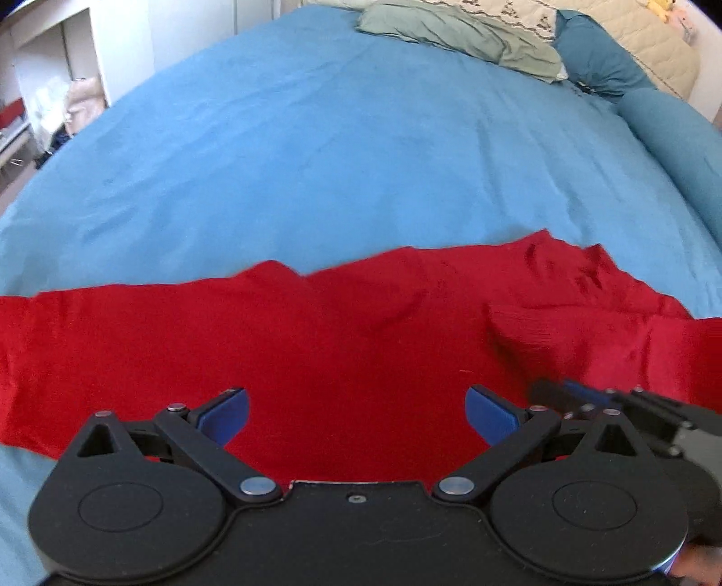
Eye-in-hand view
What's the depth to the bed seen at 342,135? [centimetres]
32.8
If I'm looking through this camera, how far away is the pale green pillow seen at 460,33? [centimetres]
66.7
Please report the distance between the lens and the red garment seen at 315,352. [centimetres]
18.6
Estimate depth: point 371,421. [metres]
0.169
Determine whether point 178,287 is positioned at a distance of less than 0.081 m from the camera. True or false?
False.
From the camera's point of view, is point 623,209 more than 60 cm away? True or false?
False.
